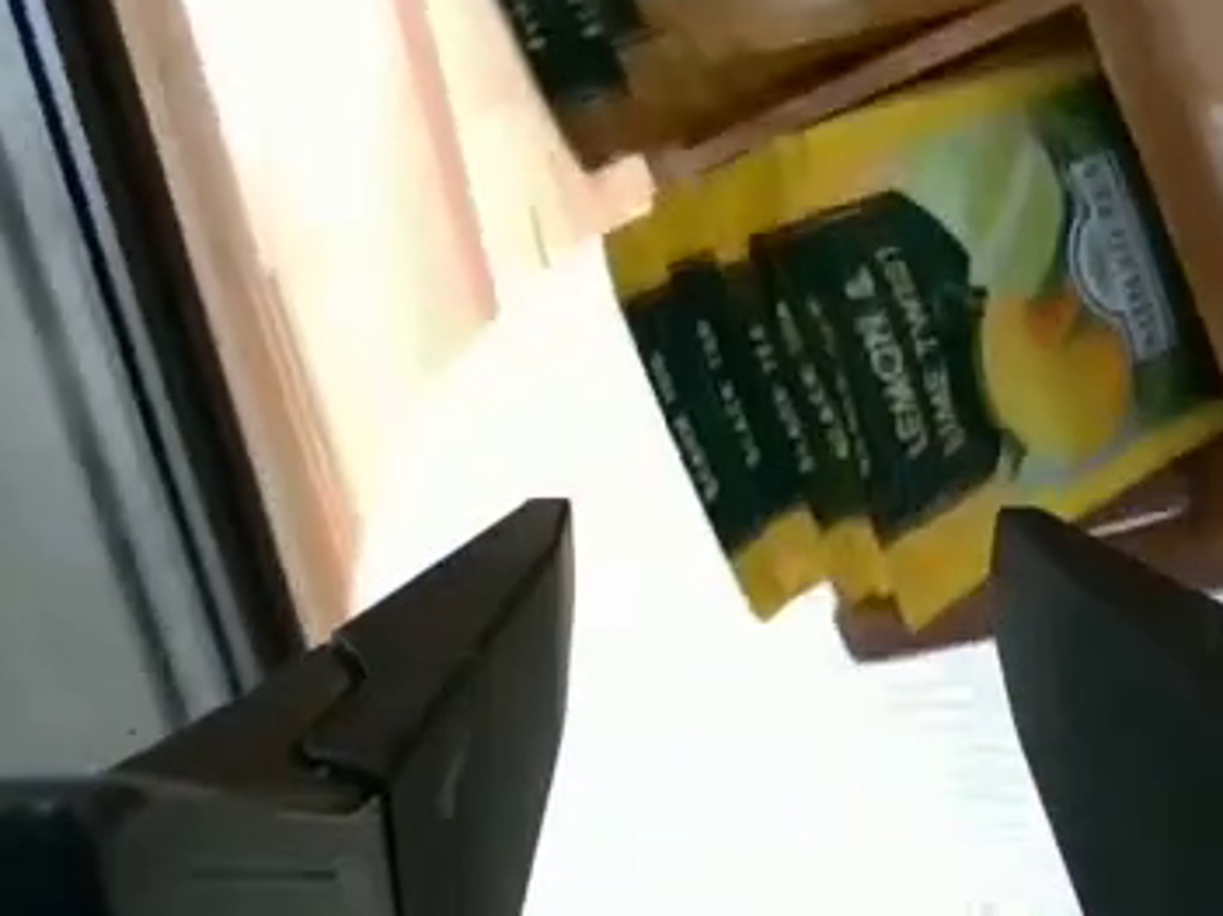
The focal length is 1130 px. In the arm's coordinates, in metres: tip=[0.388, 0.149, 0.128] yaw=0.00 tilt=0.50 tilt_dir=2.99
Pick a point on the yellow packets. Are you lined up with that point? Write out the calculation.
Yellow packets: at (921, 377)
Going straight down, the gripper lands at: (972, 403)
Gap right in the image ≈ -0.007 m
Gap up in the image ≈ 0.004 m
Image right, in the arm's axes = (cos(yaw), sin(yaw)) = (cos(0.00), sin(0.00)) = (1.000, 0.000)
Image up, in the arm's axes = (-sin(yaw), cos(yaw)) = (0.000, 1.000)
Move = gap right * image right + gap up * image up = -0.007 * (1.000, 0.000) + 0.004 * (0.000, 1.000) = (-0.007, 0.004) m
Goal = tip + move = (0.388, 0.149) + (-0.007, 0.004) = (0.381, 0.153) m
Length of the move = sqrt((-0.007)^2 + 0.004^2) = 0.008 m
Lined up (within 0.02 m)? 0.008 < 0.02, so yes
